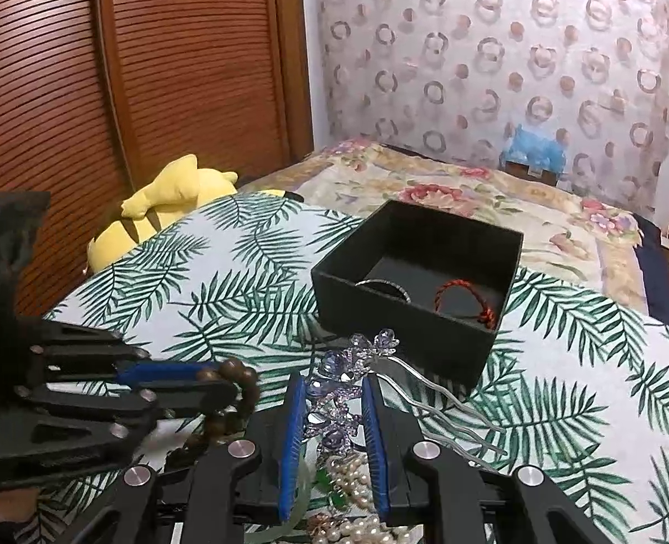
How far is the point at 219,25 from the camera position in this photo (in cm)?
90.6

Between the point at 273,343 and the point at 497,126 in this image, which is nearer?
the point at 273,343

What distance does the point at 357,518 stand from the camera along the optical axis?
0.486ft

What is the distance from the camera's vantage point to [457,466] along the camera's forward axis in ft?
0.222

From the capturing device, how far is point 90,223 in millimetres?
804

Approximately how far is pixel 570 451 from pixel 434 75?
2.097 m

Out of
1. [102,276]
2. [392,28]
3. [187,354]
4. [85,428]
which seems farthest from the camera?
[392,28]

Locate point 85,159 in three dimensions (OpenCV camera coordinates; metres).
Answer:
(-0.690, -0.329, 0.733)

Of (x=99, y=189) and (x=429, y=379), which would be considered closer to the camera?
(x=429, y=379)

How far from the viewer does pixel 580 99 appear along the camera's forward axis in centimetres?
134.7

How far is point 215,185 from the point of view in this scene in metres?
0.759

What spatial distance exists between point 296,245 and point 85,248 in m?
0.818

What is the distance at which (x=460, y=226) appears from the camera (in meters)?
0.284

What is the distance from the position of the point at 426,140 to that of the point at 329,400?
85.54 inches

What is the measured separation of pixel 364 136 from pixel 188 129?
149.2 cm

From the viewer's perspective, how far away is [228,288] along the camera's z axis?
31.7 centimetres

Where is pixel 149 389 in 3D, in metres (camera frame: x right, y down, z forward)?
(-0.087, 0.053, 0.136)

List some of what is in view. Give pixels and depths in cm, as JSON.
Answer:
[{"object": "black box", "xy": [408, 314], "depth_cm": 20.3}, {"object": "crystal hairpin", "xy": [344, 395], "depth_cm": 11.3}]
